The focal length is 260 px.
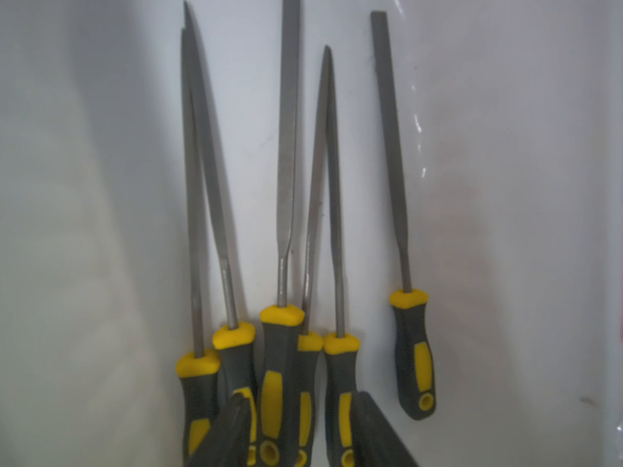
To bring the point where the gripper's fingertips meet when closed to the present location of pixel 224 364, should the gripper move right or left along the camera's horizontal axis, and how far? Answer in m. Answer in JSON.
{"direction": "left", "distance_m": 0.030}

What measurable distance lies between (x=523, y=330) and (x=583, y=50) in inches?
3.42

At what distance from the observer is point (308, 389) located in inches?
4.00

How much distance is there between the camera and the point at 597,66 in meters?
0.08

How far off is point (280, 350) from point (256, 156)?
0.07 m

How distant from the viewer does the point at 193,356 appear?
0.320ft

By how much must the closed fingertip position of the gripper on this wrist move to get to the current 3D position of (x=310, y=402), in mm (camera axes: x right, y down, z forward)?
(3, 8, 8)

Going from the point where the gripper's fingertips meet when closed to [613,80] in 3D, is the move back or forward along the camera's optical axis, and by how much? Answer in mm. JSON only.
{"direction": "back", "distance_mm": 19}

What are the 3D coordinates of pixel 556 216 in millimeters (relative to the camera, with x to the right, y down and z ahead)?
(80, -5, 89)

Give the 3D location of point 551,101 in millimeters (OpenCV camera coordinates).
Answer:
(75, -38, 86)

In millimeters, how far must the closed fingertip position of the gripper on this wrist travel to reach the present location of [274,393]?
11

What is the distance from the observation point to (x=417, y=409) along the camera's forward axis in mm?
116

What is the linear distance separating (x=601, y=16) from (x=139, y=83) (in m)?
0.14

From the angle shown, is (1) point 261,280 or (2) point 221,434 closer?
(2) point 221,434

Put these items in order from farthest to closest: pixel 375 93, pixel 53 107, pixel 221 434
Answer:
pixel 375 93, pixel 53 107, pixel 221 434

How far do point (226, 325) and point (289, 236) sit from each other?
4.2 cm

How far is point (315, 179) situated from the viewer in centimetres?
11.2

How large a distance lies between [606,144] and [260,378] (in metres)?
0.13

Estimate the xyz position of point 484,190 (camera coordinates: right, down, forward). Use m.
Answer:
(0.069, -0.016, 0.108)

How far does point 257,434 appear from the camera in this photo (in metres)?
0.09

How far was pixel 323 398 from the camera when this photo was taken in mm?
115

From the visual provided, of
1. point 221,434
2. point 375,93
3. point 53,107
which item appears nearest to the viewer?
point 221,434

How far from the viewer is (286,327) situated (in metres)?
0.10

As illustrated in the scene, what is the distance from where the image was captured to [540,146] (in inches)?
3.56

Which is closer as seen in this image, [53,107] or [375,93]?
[53,107]

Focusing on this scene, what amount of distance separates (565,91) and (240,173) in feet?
0.36

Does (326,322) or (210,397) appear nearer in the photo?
(210,397)
